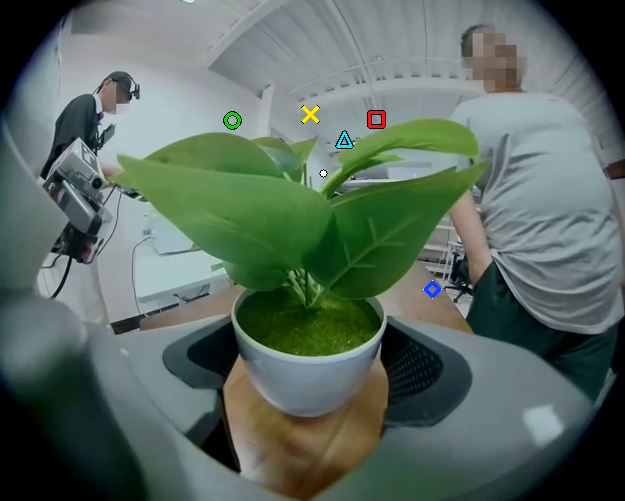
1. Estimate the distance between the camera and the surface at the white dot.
Roughly 3.25 metres from the viewpoint.
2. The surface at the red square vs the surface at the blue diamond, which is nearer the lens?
It looks like the surface at the blue diamond is nearer.
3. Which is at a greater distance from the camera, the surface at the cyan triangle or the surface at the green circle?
I'd go with the surface at the cyan triangle.
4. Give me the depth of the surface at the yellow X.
Roughly 2.11 metres from the viewpoint.
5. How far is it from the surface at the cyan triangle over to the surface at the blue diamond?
Best guess: 3.65 metres.
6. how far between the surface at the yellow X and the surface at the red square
roughly 1.18 metres
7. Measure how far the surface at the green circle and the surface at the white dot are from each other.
It comes to 2.33 metres.
